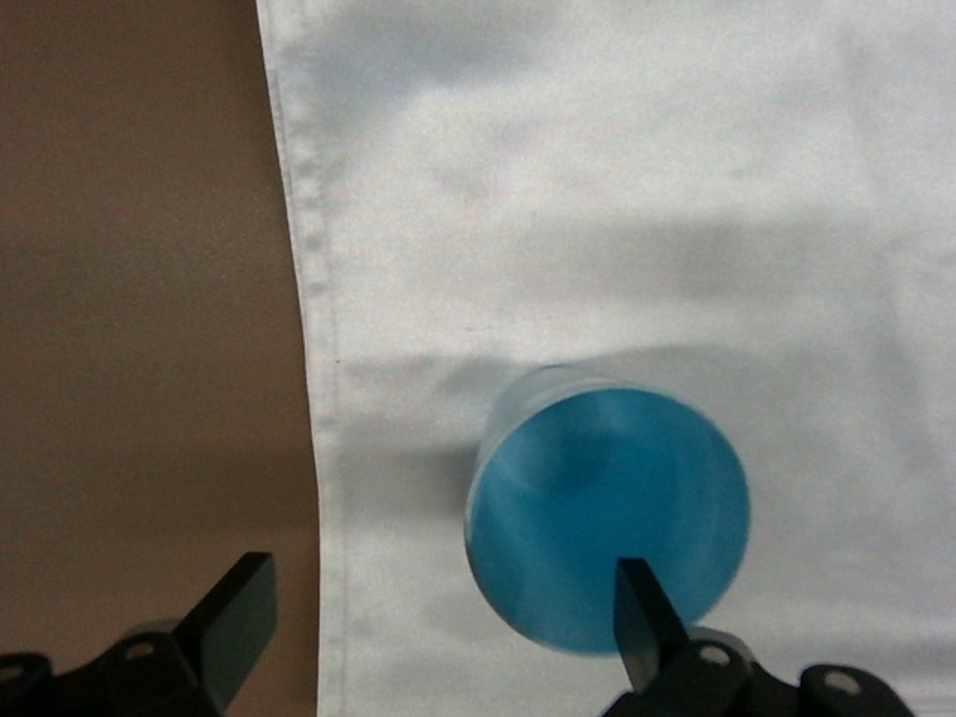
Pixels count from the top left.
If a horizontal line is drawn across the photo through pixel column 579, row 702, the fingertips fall above it.
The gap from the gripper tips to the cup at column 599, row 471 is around 0.09 m.
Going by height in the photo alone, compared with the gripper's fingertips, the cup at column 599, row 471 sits higher.
